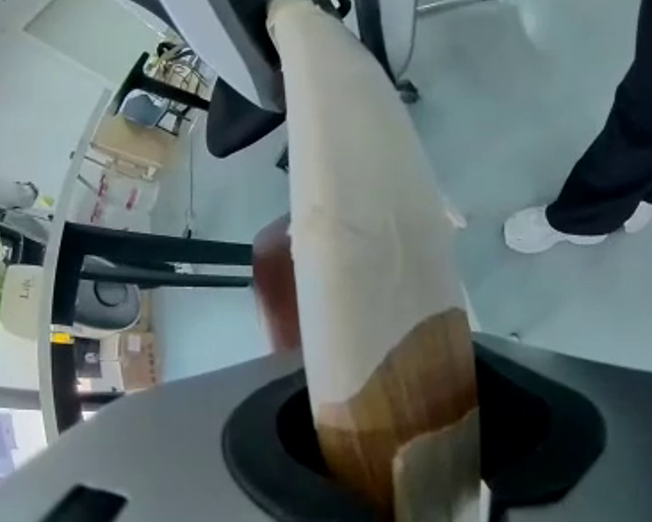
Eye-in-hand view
**In this picture, how far from the camera is the point at (542, 300) in inches? Digits only.**
19.9

**Camera distance of the chair near (243, 122) in inches? Digits only. If it isn't there, say 'none'.**
25.3

